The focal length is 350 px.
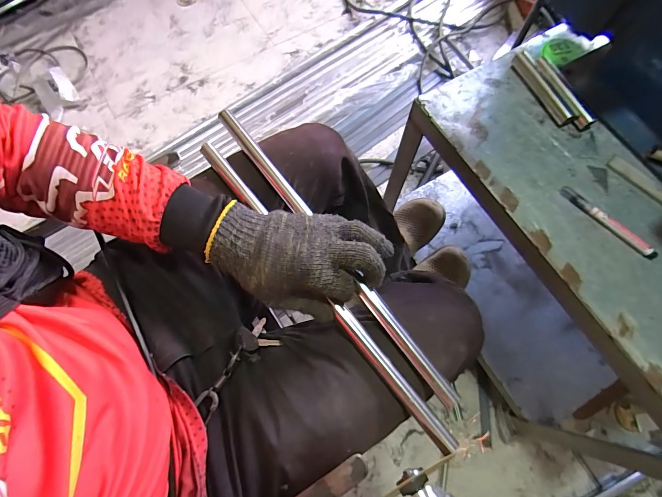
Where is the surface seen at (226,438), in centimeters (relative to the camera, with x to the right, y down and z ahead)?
(-10.2, 18.5, 34.1)

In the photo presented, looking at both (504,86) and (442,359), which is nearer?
(442,359)

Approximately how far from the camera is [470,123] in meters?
0.512

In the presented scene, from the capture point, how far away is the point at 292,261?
0.321 meters

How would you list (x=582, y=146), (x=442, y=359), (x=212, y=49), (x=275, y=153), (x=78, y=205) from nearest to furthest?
(x=78, y=205)
(x=442, y=359)
(x=275, y=153)
(x=582, y=146)
(x=212, y=49)

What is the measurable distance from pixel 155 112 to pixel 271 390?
45.66 inches

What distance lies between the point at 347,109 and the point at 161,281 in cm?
95.0

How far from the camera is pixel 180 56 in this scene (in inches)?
48.40

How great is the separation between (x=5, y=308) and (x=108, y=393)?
0.097 meters

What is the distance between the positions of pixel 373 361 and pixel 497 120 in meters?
0.396

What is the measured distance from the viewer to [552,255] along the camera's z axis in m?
0.447

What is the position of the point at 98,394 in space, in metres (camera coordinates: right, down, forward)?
(-0.172, 0.108, 0.260)

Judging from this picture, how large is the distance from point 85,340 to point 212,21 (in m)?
1.371

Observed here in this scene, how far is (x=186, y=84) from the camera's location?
120.0 centimetres

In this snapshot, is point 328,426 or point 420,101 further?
point 420,101

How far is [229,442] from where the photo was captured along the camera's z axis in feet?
1.117

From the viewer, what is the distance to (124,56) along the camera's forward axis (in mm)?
1259

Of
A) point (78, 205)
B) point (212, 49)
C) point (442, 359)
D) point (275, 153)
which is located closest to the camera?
point (78, 205)

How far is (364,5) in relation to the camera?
1301 mm

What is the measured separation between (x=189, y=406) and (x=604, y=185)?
578 millimetres

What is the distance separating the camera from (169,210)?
0.326 meters

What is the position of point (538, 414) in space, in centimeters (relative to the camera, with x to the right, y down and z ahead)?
(44.3, 35.5, 74.8)

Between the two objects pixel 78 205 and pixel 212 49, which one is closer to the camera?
pixel 78 205
